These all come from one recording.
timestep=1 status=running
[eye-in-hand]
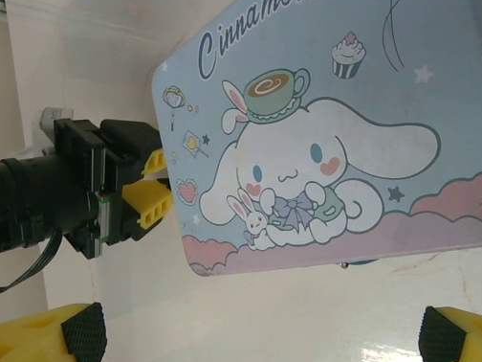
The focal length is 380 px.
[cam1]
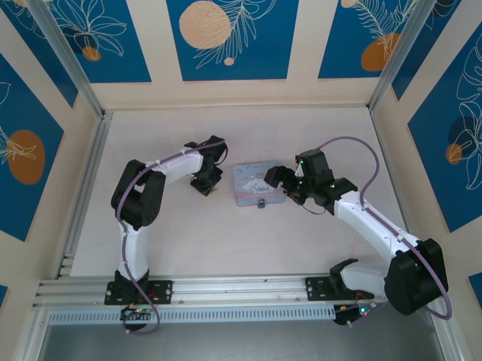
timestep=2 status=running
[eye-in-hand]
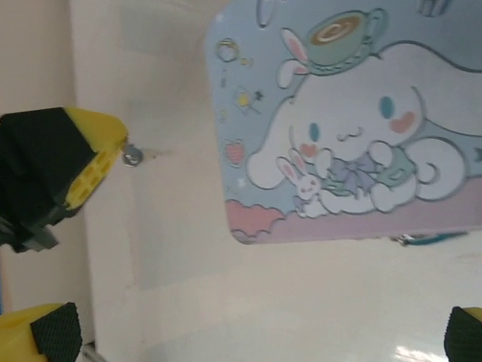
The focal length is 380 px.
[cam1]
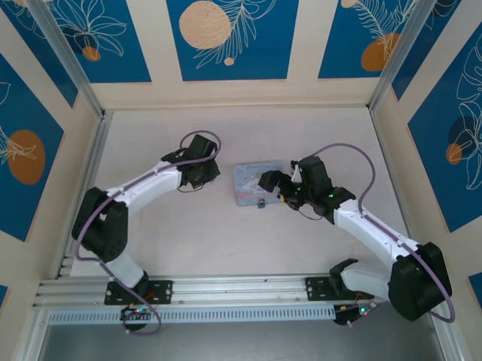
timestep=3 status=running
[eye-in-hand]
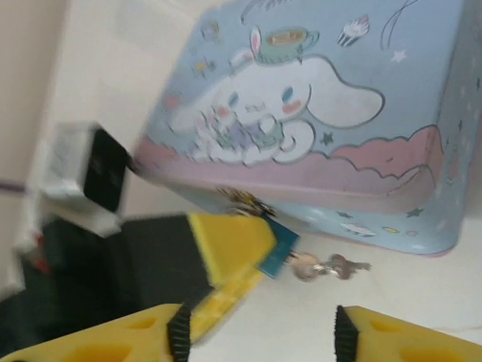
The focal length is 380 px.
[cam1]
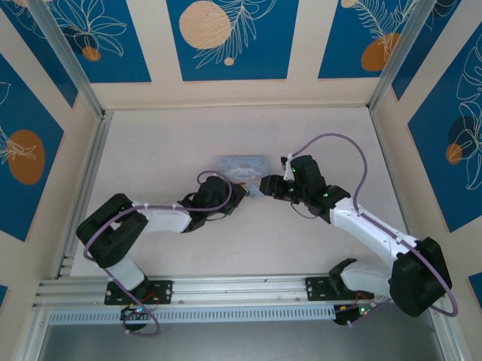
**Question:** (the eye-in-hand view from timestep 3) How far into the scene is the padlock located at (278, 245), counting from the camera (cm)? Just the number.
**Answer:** 17.9

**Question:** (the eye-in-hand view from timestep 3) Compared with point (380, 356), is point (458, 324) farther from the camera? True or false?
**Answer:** true

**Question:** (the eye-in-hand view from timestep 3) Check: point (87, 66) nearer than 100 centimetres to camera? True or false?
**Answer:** true

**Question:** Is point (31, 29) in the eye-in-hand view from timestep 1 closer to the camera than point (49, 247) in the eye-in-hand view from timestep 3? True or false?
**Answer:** false

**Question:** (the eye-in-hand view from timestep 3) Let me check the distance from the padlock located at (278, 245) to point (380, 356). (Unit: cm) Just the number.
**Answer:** 11.5

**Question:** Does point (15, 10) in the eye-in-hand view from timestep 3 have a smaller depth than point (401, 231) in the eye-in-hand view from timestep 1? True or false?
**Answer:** false

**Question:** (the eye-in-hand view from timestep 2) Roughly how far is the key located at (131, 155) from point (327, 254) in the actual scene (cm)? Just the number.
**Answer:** 33.4

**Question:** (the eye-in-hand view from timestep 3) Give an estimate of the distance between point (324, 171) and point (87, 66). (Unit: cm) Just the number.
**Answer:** 52.3

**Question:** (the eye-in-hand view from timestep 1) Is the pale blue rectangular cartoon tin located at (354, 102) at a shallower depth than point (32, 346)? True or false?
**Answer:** false

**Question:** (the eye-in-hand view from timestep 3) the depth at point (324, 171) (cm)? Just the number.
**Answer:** 13.5

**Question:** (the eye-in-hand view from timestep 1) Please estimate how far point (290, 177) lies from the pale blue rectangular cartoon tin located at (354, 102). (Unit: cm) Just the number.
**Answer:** 4.3

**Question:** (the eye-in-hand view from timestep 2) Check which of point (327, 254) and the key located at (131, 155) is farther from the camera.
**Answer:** key located at (131, 155)

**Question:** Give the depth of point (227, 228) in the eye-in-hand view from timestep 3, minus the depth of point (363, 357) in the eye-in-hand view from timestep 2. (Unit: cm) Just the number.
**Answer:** -6.1

